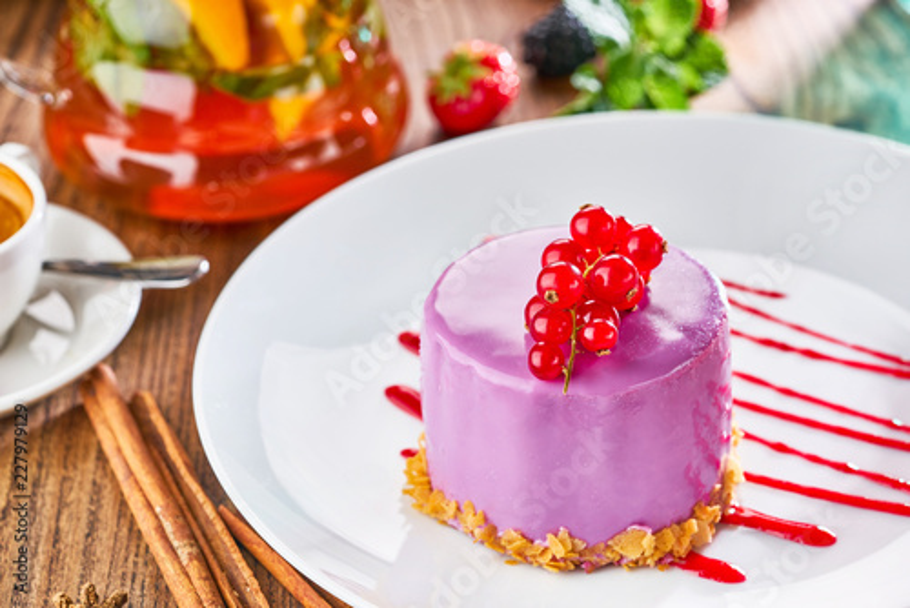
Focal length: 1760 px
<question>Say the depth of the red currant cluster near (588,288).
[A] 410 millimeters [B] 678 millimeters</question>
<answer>A</answer>
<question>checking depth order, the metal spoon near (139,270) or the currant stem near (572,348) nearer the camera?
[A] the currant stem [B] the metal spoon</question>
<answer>A</answer>
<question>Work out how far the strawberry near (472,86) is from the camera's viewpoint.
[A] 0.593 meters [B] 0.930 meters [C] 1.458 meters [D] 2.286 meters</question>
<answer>A</answer>
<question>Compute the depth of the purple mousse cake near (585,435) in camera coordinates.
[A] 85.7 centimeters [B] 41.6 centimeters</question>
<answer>B</answer>
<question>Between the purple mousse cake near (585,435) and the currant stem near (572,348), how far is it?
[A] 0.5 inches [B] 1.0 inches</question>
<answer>B</answer>
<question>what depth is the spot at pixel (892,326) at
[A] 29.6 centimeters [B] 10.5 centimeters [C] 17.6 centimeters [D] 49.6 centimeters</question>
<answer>D</answer>
